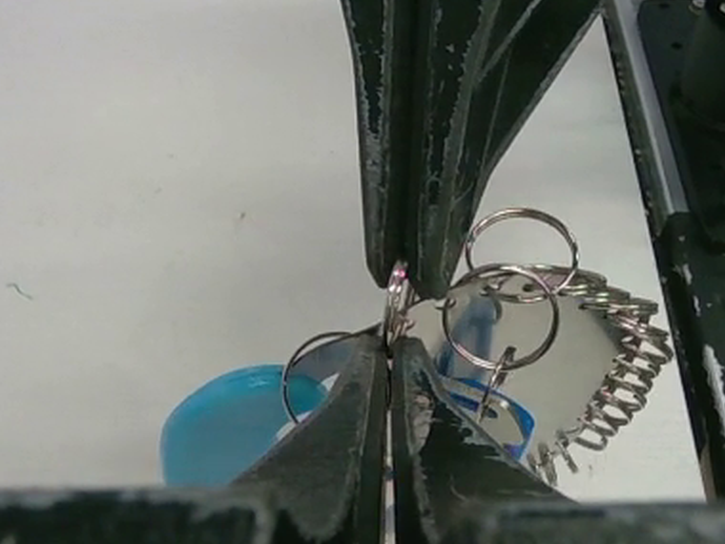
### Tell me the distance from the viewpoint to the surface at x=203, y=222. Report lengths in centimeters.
38.2 cm

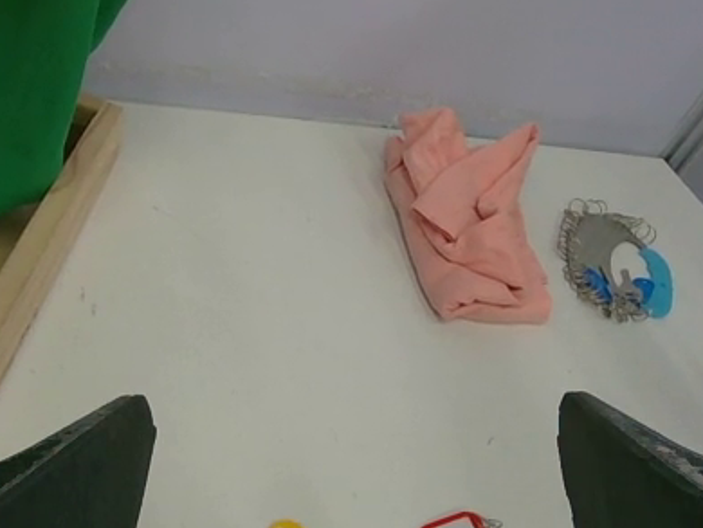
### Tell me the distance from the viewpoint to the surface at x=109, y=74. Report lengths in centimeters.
65.9 cm

